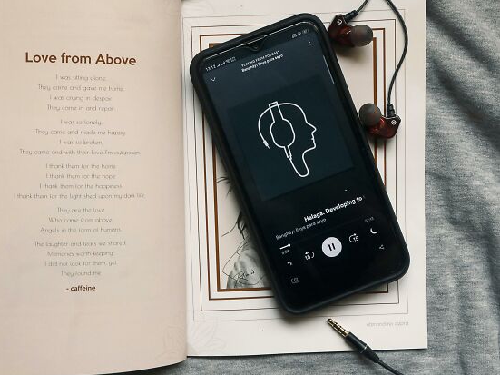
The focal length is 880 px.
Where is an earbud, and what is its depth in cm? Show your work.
Position in the image: (348, 33)
Edge pixels: (328, 26), (371, 40)
Apparent span = √((371 - 328)² + (40 - 26)²) = 45 px
Actual span ≈ 2.6 cm
Depth = focal length · actual span / apparent span = 880 · 2.6 / 45 = 50.8 cm
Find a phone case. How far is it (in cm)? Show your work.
Position in the image: (236, 174)
Edge pixels: (244, 35), (348, 294)
Apparent span = √((348 - 244)² + (294 - 35)²) = 279 px
Actual span ≈ 16.4 cm
Depth = focal length · actual span / apparent span = 880 · 16.4 / 279 = 51.7 cm
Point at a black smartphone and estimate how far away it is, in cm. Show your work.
Position in the image: (299, 163)
Edge pixels: (250, 35), (348, 294)
Apparent span = √((348 - 250)² + (294 - 35)²) = 277 px
Actual span ≈ 16.3 cm
Depth = focal length · actual span / apparent span = 880 · 16.3 / 277 = 51.8 cm
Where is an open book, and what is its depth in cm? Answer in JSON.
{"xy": [126, 179], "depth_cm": 50.8}
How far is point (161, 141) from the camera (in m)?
0.514
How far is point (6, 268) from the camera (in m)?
0.507
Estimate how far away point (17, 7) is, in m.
0.501
